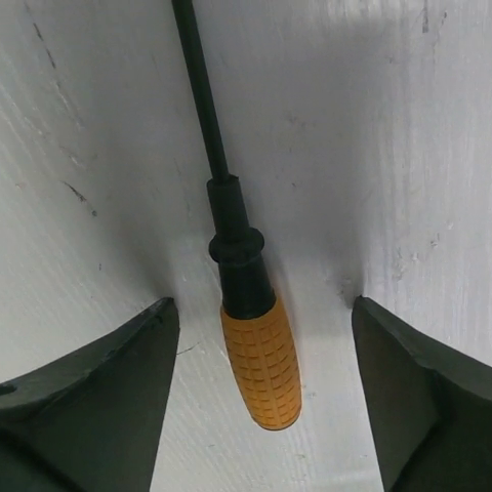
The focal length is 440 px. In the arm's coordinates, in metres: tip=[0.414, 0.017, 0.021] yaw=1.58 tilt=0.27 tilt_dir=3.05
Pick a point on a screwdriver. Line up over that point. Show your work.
Screwdriver: pixel (255, 327)
Spot straight below the gripper: (267, 299)
Offset right in the image ≈ -0.004 m
Offset up in the image ≈ 0.005 m, after correcting for the viewing angle (in raw pixels, the point is below the landing spot)
Image right, in the arm's axes = (cos(yaw), sin(yaw)) = (cos(1.58), sin(1.58)) = (-0.009, 1.000)
Image up, in the arm's axes = (-sin(yaw), cos(yaw)) = (-1.000, -0.009)
Move = offset right × image right + offset up × image up = -0.004 × (-0.009, 1.000) + 0.005 × (-1.000, -0.009) = (-0.005, -0.004) m
New position = tip + move = (0.414, 0.017) + (-0.005, -0.004) = (0.409, 0.013) m
Distance to move = √((-0.005)² + (-0.004)²) = 0.006 m
Lined up already (within 0.02 m)? 0.006 < 0.02, so yes
